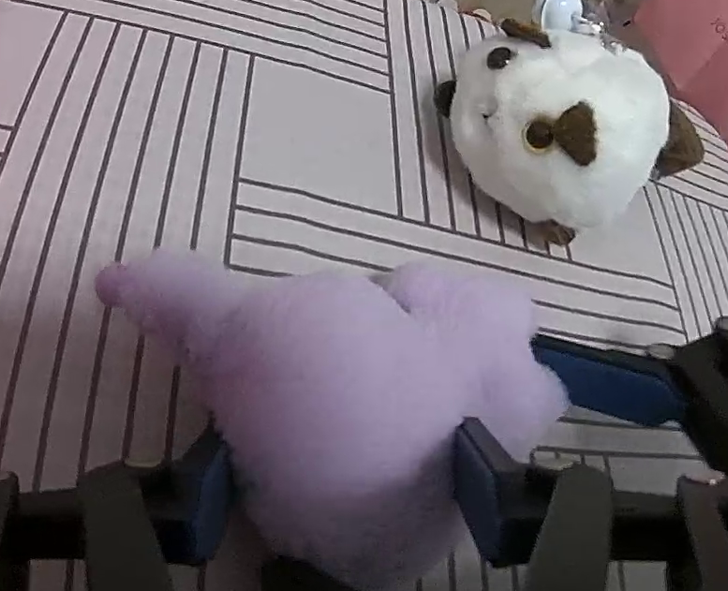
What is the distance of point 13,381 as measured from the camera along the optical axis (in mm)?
155

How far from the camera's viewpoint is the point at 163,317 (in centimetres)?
14.6

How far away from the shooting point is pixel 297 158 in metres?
0.23

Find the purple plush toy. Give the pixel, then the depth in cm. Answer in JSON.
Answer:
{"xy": [365, 386], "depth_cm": 14.2}

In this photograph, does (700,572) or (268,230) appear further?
(268,230)

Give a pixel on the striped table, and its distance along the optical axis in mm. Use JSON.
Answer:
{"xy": [169, 114], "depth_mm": 214}

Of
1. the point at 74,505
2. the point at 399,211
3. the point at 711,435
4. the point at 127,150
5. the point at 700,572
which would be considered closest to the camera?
the point at 700,572

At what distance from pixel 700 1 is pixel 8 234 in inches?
35.49

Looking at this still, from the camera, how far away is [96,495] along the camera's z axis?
0.09 metres

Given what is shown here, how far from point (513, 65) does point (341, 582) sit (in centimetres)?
16.0

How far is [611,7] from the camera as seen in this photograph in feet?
3.31

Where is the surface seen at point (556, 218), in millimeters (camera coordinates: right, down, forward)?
(64, -25, 227)

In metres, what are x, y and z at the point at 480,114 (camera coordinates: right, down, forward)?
(0.038, -0.059, 0.223)

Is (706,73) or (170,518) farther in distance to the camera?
(706,73)

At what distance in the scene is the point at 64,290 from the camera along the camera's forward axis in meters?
0.17

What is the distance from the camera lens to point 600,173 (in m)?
0.21

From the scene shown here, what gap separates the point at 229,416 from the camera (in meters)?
0.14

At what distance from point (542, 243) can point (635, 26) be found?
831 millimetres

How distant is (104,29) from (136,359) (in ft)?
0.41
